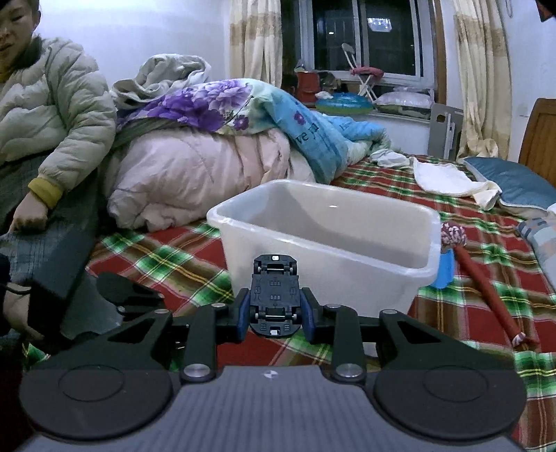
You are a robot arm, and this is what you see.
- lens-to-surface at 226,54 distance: 214.7 cm.
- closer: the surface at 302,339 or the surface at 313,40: The surface at 302,339.
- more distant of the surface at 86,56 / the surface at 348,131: The surface at 348,131.
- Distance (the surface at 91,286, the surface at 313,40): 319.1 cm.
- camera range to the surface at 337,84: 236.8 cm.
